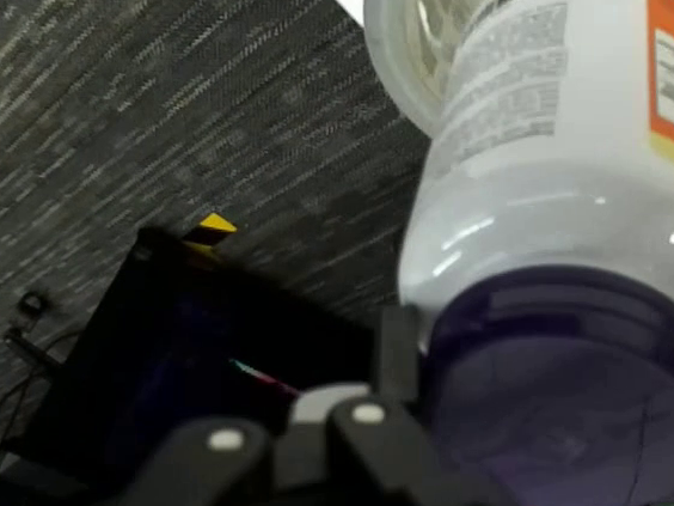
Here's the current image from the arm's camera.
farther target (the surface at column 314, row 99, the surface at column 129, row 168): the surface at column 129, row 168
the surface at column 494, row 37 camera depth: 0.18 metres
the surface at column 28, row 183 z distance from camera: 1.72 metres
the surface at column 356, row 272/the surface at column 313, row 413 closer to camera: the surface at column 313, row 413
